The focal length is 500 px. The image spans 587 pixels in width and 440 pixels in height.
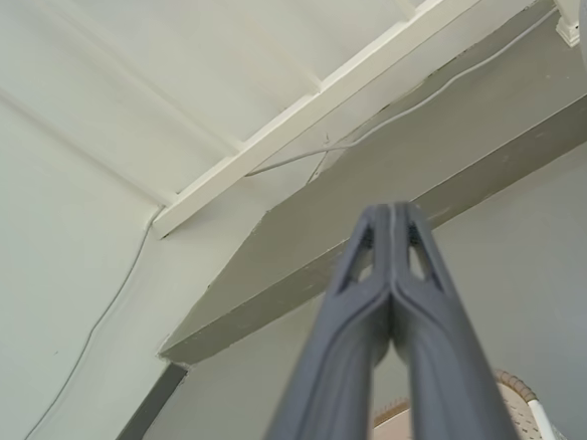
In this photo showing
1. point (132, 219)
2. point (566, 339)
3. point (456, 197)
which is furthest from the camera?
point (132, 219)

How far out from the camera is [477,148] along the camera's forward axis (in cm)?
68.7

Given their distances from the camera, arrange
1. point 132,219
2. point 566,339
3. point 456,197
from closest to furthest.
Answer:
point 566,339 < point 456,197 < point 132,219

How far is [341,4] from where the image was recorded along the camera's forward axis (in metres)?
0.913

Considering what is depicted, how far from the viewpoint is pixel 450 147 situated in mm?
744

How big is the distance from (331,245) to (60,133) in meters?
0.500

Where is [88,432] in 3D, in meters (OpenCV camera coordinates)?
(-0.385, 0.405, 1.033)

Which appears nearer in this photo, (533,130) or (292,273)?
(533,130)

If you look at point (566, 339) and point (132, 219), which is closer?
point (566, 339)

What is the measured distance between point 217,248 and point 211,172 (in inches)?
8.24

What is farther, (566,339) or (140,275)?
(140,275)

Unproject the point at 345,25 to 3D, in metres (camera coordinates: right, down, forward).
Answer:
(0.102, -0.387, 0.942)

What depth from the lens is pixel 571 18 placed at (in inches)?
25.38

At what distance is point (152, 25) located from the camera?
958 mm

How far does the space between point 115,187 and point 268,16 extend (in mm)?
438

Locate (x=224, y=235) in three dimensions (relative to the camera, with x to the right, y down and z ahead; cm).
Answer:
(-14.2, 3.2, 108.9)

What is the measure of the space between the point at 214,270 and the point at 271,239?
15.9 cm

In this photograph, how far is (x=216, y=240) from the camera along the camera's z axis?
1.082 m

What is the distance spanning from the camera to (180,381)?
43.12 inches

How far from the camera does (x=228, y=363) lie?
997 mm

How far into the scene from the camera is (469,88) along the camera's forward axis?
31.43 inches

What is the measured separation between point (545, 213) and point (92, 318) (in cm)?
82.7

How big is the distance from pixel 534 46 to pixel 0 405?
43.49 inches
